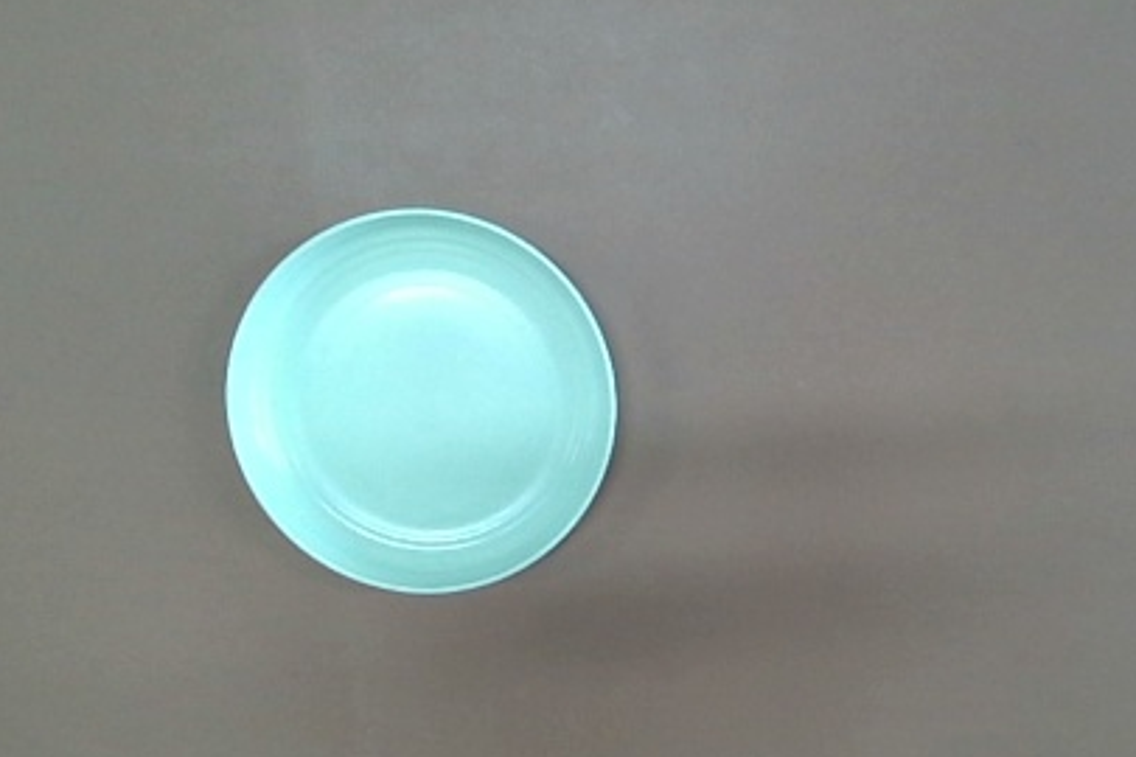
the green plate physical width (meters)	0.20
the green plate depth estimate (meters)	0.57
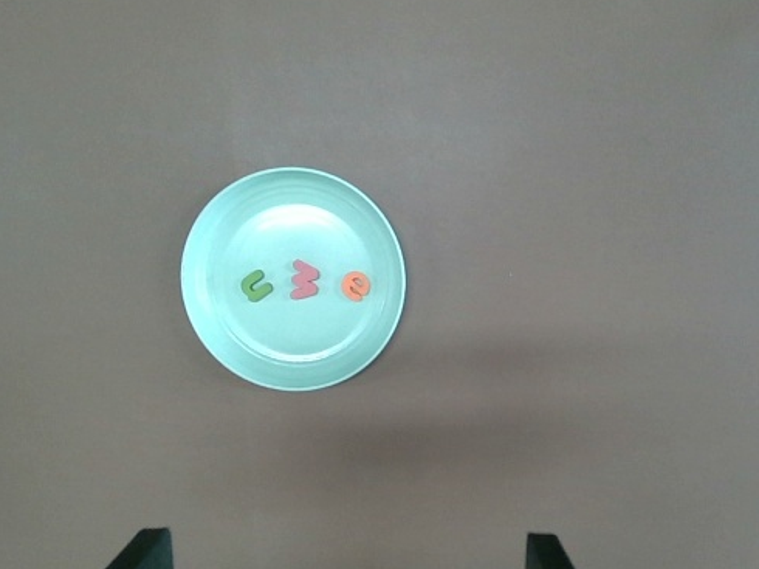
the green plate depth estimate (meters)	0.55
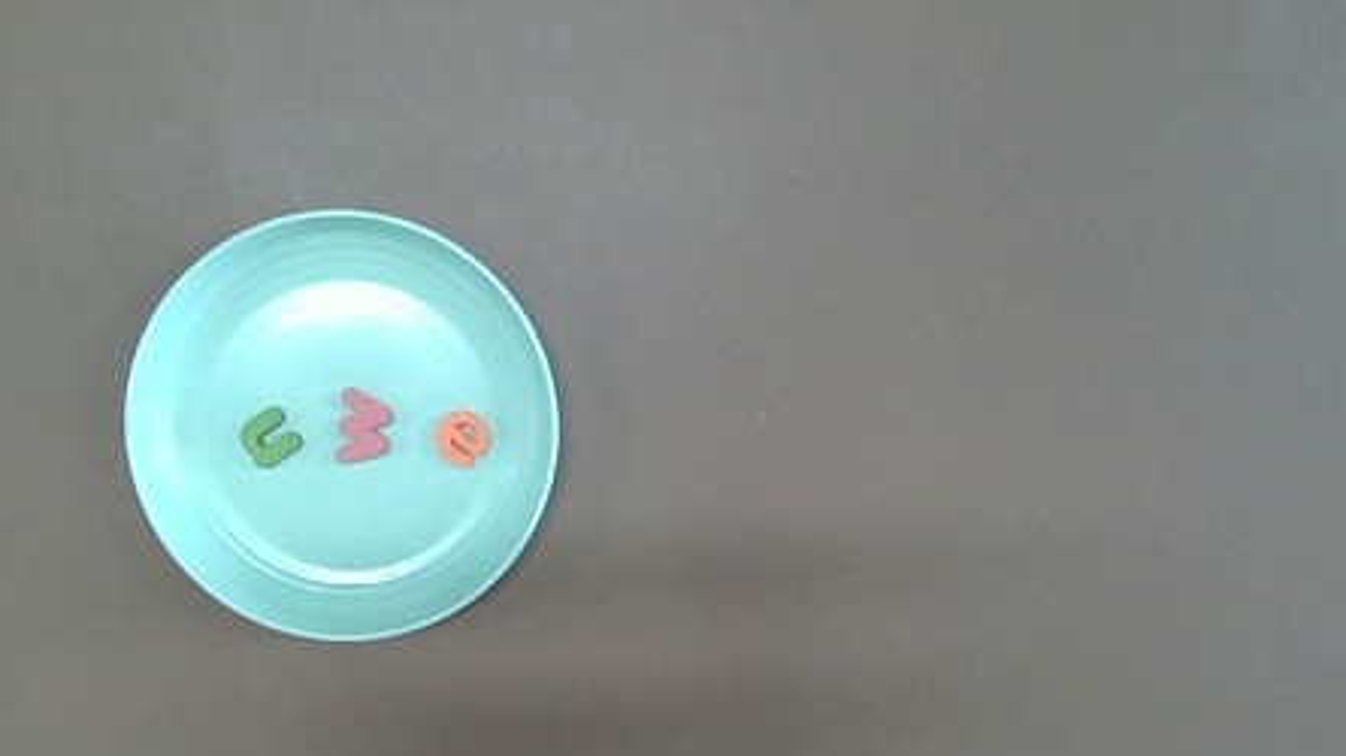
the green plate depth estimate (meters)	0.56
